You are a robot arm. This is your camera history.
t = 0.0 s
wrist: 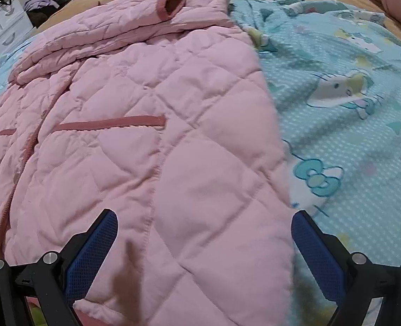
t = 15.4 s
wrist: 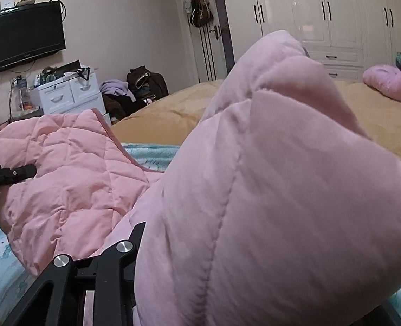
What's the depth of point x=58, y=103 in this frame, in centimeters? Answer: 131.9
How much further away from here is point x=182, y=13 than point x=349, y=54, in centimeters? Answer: 109.4
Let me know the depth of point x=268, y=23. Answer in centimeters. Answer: 198.9
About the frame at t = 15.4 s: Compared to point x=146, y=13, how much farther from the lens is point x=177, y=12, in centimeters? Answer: 52.6
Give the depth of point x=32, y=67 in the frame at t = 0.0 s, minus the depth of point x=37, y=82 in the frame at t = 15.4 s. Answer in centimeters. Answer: -98.4
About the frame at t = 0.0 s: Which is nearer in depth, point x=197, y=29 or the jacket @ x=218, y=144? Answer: jacket @ x=218, y=144
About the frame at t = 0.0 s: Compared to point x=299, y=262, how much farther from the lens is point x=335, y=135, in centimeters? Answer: 5.2
